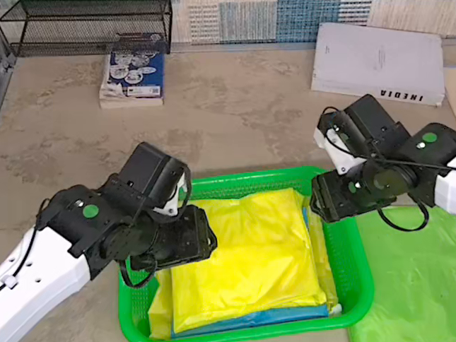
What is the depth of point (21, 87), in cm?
117.3
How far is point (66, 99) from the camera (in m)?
1.144
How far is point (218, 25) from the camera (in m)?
1.220
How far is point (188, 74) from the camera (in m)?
1.193
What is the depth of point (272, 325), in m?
0.792
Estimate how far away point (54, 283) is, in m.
0.472
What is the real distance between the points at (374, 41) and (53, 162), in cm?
72.3
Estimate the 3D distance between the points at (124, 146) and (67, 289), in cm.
57.4
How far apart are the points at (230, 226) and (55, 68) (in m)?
0.595
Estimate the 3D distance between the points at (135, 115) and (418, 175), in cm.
67.6
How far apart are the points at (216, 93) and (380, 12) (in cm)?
41.6
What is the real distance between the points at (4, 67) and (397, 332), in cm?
99.2
